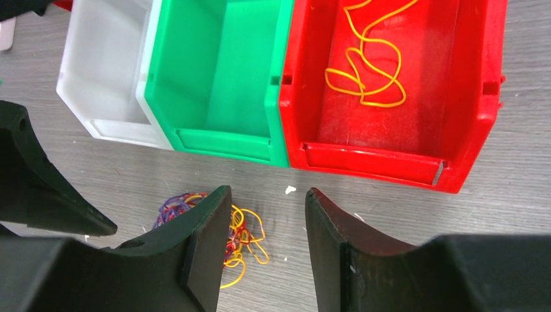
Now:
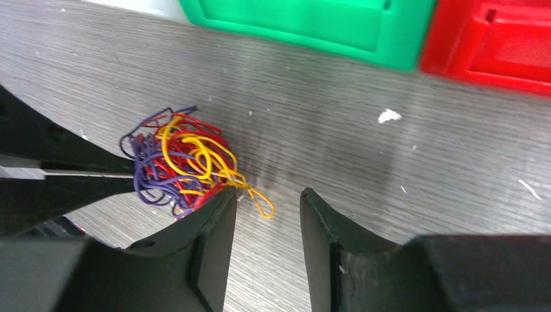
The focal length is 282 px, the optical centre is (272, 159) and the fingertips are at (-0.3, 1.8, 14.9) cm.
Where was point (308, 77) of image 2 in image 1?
[245, 173]
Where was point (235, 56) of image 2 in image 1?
[202, 165]
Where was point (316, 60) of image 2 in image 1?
[248, 163]
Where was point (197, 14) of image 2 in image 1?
[179, 146]
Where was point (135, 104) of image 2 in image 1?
[131, 201]
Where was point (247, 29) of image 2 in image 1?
[208, 153]
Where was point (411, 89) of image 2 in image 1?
[298, 174]
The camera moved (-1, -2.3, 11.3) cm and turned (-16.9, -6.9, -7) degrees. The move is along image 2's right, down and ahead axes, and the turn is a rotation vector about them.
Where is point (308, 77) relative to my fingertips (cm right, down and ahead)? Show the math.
Match in image 1: (245, 173)
Lens distortion: small
With the camera's turn undone = (245, 173) rotated by (16.9, 6.9, 7) degrees = (283, 87)
Parallax in x = 283 - 308 = -25 px
Pixels from centre = 283 - 272 = 11 px
Depth = (focal length · move right - pixels from centre · move ahead) / parallax = (282 · (-1) - 11 · 11.3) / (-25) = (-282 - 124.3) / (-25) = -406.3 / (-25) = 16.3 cm
Right of the camera = (x - centre x) · depth / focal length = (308 - 272) · 16.3 / 282 = 2.1 cm
Down from the camera = (y - centre y) · depth / focal length = (77 - 159) · 16.3 / 282 = -4.7 cm
From the fingertips = (right, down, depth) - fingertips = (2.1, -4.7, 16.3) - (-0.3, 1.8, 14.9) = (2.4, -6.5, 1.4) cm
Between the fingers? no
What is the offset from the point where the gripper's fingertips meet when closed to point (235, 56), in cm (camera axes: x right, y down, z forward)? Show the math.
Match in image 1: (202, 165)
Lens distortion: small
With the camera's turn undone = (202, 165) rotated by (16.9, 6.9, 7) degrees = (240, 74)
Parallax in y = 74 - 56 = 18 px
Pixels from centre = 74 - 159 = -85 px
Depth = (focal length · move down - pixels from centre · move ahead) / parallax = (282 · (-2.3) - (-85) · 11.3) / 18 = (-648.6 - (-960.5)) / 18 = 311.9 / 18 = 17.3 cm
Right of the camera = (x - centre x) · depth / focal length = (235 - 272) · 17.3 / 282 = -2.3 cm
Down from the camera = (y - centre y) · depth / focal length = (56 - 159) · 17.3 / 282 = -6.3 cm
From the fingertips = (right, down, depth) - fingertips = (-2.3, -6.3, 17.3) - (-0.3, 1.8, 14.9) = (-2.0, -8.1, 2.4) cm
Between the fingers? no
